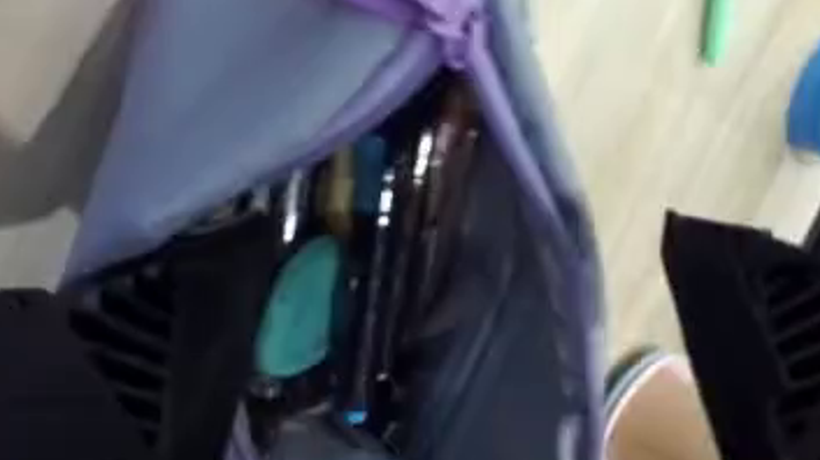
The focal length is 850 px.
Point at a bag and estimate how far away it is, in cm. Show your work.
Position in the image: (333, 17)
Opposite edges: (105, 156), (565, 156)
Apparent size = 565 − 105 = 460 px
Actual size ≈ 9.8 cm
Depth = focal length × actual size / apparent size = 850 × 9.8 / 460 = 18.1 cm
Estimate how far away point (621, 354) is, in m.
0.453
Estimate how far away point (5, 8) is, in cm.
19.2
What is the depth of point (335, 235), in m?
0.244
